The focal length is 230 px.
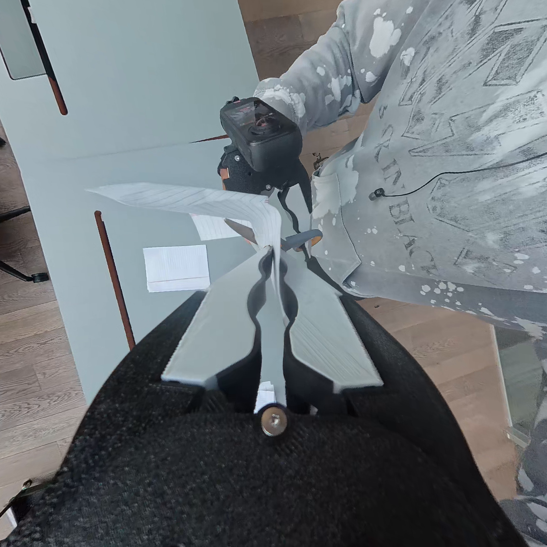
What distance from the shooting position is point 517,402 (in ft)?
5.970

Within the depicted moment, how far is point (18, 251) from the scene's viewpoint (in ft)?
4.303

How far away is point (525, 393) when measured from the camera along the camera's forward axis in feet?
5.978

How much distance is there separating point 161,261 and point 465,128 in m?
0.723

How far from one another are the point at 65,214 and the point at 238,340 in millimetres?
853

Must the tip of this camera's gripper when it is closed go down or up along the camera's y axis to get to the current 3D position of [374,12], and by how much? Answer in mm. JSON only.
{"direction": "up", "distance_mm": 356}

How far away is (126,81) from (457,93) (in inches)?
33.59

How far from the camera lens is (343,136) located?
1524 millimetres

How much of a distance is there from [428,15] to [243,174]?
0.293 metres

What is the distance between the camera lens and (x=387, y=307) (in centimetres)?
164.5

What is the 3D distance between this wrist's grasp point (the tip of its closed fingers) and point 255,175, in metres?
0.134

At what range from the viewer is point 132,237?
0.689 metres

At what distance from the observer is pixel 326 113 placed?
37.9cm

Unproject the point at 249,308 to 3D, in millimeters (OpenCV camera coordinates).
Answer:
(-10, 14, 91)

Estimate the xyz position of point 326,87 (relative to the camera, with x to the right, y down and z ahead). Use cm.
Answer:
(8.2, -28.8, 35.6)

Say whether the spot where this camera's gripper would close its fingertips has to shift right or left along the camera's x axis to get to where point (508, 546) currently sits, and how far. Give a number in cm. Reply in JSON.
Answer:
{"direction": "right", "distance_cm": 4.0}

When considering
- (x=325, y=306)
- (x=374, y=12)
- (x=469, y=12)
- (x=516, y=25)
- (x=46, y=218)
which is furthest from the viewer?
(x=46, y=218)

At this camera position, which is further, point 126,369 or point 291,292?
point 291,292

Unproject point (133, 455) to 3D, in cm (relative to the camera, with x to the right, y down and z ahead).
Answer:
(-2.8, 3.7, 4.6)

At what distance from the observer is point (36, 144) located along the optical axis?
0.658 m

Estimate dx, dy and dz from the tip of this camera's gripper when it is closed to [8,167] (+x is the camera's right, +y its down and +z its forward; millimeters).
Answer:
(-1474, -576, 1127)

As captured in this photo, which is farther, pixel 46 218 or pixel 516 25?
pixel 46 218

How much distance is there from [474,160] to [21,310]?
202.8 centimetres

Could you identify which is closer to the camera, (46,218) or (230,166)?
(230,166)

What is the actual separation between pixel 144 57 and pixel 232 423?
3.253 ft

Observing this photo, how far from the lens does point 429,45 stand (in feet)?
0.890

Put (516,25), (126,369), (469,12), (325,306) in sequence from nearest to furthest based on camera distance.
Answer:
1. (126,369)
2. (325,306)
3. (516,25)
4. (469,12)
